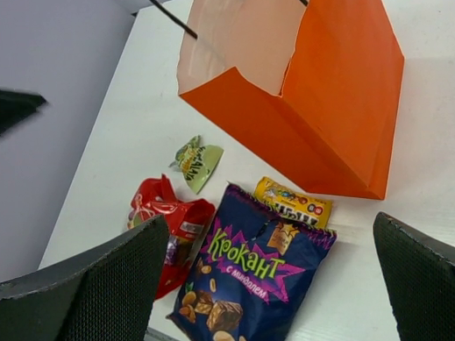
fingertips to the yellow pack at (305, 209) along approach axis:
17.1cm
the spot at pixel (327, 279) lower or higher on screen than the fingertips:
Lower
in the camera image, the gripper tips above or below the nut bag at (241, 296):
Above
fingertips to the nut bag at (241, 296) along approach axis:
7.0cm
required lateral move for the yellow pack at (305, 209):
Right
